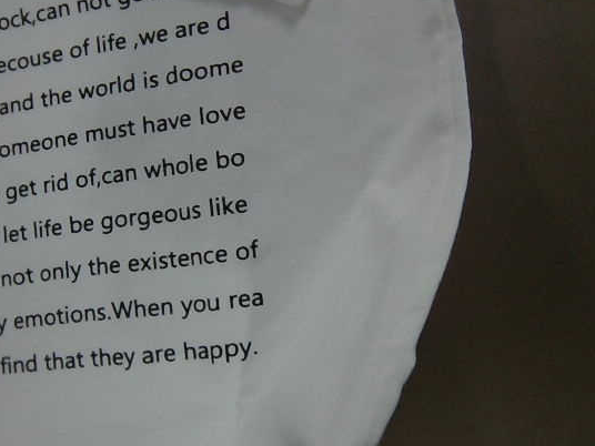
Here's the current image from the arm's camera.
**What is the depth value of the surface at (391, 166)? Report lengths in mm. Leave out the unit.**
230

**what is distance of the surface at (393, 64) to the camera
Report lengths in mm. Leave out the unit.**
234

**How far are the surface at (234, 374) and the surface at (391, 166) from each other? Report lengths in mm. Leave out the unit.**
119

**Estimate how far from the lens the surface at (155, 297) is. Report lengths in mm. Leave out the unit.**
246

